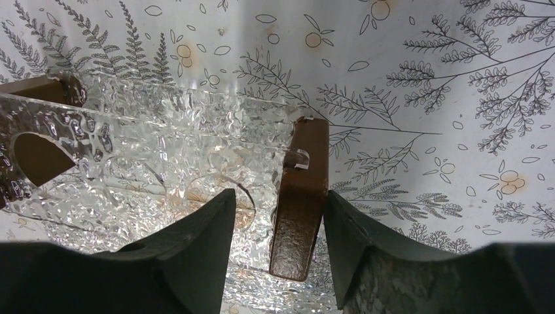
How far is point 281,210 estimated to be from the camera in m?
0.119

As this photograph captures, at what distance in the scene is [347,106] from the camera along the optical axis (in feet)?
0.569

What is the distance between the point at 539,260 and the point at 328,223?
9.9 centimetres

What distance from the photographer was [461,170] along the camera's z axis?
0.181 metres

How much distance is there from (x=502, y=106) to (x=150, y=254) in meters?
0.190

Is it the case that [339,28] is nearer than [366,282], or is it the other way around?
[366,282]

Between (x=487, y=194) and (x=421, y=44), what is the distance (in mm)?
110

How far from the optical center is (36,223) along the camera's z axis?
273 millimetres

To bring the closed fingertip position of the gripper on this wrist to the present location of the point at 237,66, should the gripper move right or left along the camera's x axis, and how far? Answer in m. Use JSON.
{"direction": "left", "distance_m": 0.025}

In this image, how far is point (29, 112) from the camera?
143mm

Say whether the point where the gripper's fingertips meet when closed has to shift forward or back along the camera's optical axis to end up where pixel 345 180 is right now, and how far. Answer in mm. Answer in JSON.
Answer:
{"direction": "forward", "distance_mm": 48}

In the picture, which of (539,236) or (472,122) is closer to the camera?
(472,122)

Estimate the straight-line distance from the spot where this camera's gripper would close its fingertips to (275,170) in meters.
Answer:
0.020

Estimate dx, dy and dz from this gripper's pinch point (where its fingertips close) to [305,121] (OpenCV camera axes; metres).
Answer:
(0.016, -0.042, 0.022)

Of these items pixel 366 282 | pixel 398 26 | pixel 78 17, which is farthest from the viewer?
pixel 78 17

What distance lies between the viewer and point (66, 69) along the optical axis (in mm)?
191

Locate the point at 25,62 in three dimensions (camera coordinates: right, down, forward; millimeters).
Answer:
(-176, -68, 194)

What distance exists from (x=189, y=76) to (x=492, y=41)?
0.565 feet

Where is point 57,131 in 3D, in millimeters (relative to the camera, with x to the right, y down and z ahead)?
(-117, -15, 147)

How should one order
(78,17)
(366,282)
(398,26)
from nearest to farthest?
(366,282), (398,26), (78,17)

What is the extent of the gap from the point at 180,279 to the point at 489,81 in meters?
0.179

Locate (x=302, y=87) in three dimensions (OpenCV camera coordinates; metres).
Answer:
(0.013, -0.044, 0.172)

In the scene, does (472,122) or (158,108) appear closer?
(472,122)

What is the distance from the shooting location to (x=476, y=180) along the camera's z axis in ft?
0.598

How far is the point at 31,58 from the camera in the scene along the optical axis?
0.192m

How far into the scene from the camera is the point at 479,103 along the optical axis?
0.160 metres
